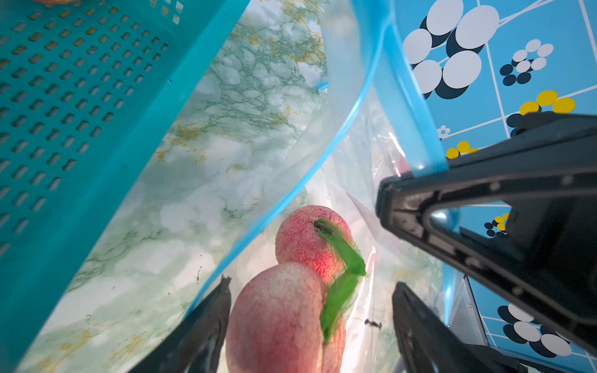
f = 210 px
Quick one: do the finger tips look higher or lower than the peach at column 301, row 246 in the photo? Lower
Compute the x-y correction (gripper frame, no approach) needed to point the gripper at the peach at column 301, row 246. 0.2 in left and 1.0 in down
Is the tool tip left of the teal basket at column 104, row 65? No
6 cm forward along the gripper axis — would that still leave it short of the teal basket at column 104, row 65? Yes
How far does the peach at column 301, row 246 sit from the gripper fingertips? About 2.3 in
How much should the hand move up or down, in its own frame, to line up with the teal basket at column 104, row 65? 3.4 in up
